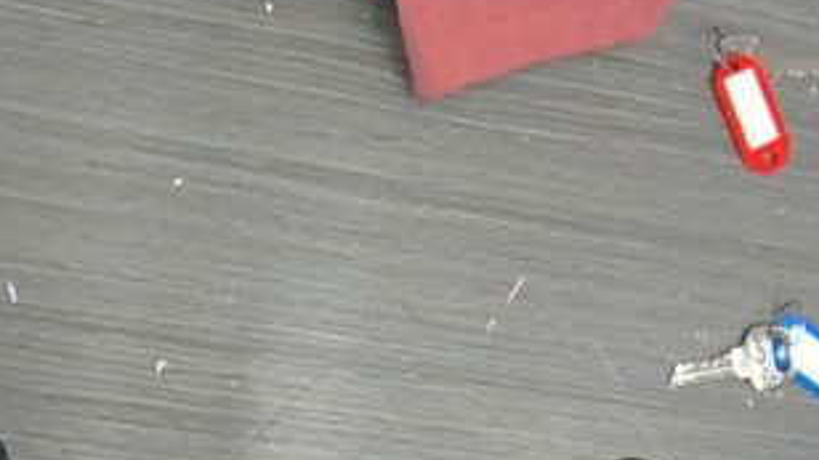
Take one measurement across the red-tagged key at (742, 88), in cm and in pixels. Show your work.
True size ≈ 5.7 cm
Endpoints: (725, 37), (772, 172)
Size in the image = √((772 - 725)² + (172 - 37)²) = 143 px
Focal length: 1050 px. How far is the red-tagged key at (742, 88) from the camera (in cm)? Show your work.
Depth = focal length × true size / size in the image = 1050 × 5.7 / 143 = 41.9 cm
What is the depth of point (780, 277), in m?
0.415
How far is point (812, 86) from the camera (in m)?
0.421
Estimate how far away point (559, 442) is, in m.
0.394
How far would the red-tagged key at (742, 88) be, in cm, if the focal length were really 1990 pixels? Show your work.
Depth = focal length × true size / size in the image = 1990 × 5.7 / 143 = 79.3 cm
